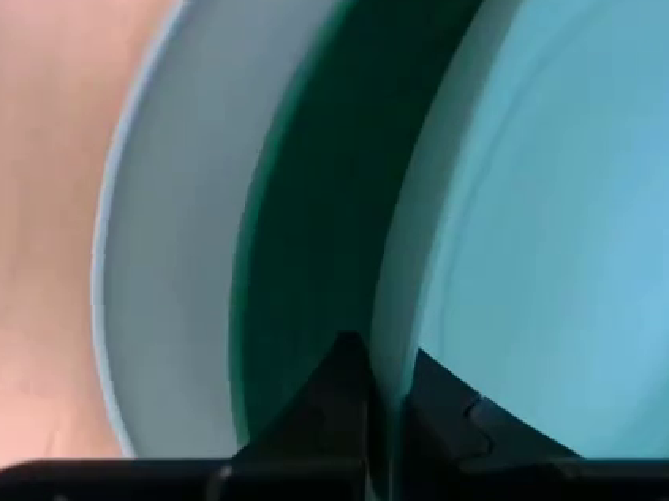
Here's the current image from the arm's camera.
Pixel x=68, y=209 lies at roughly 124 mm from the camera.
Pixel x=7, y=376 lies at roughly 127 mm from the camera.
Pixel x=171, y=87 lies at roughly 125 mm from the camera.
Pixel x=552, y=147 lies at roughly 135 mm from the camera.
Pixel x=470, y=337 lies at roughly 140 mm from the camera.
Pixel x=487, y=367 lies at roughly 144 mm from the camera.
